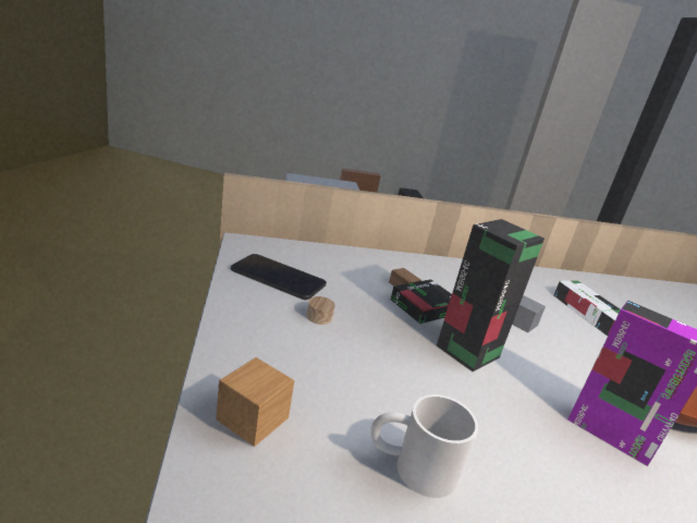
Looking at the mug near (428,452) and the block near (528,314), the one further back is the block.
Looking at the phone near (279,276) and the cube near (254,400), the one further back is the phone.
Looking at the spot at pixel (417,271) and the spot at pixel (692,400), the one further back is the spot at pixel (417,271).
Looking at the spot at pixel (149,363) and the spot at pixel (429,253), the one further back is the spot at pixel (149,363).
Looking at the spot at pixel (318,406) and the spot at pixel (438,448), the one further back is the spot at pixel (318,406).
